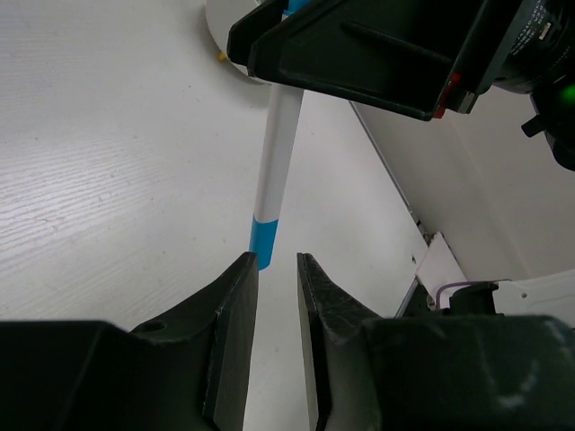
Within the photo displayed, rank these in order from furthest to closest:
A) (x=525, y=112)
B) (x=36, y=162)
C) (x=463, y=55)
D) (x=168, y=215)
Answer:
(x=525, y=112), (x=168, y=215), (x=36, y=162), (x=463, y=55)

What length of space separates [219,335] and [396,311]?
0.519 meters

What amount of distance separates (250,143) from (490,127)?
0.475 m

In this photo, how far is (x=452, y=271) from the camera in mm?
755

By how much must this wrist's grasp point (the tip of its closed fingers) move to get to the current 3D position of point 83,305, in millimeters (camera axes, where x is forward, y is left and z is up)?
(103, 144, -46)

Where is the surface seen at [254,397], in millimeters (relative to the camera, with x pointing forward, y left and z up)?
(325, 33, -164)

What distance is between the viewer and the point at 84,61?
319mm

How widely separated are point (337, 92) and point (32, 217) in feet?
0.781

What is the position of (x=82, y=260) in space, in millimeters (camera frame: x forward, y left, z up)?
(262, 156, -30)

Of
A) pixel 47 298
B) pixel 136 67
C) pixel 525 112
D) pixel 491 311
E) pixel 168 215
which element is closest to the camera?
pixel 47 298

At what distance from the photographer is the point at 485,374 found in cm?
3.1

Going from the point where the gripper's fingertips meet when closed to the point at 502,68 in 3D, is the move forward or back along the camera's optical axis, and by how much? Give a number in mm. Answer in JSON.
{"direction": "forward", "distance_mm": 35}

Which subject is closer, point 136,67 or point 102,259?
point 102,259

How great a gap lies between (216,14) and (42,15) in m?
0.187

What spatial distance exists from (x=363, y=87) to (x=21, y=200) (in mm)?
249

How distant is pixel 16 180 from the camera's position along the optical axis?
9.85 inches

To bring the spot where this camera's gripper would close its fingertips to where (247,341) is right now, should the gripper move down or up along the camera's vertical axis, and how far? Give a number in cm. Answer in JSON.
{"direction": "down", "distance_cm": 2.6}

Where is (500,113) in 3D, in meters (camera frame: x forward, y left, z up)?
(0.630, -0.382, 0.194)

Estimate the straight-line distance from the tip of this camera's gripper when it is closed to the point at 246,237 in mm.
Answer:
239

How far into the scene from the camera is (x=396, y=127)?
0.740 m

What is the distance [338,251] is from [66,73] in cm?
36.9

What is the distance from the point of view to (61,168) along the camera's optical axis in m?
0.274

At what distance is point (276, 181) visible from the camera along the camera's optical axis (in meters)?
0.155

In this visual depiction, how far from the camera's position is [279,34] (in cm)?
11.3

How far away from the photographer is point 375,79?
140 mm

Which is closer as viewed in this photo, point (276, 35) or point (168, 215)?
point (276, 35)

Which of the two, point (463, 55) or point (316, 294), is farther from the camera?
point (463, 55)
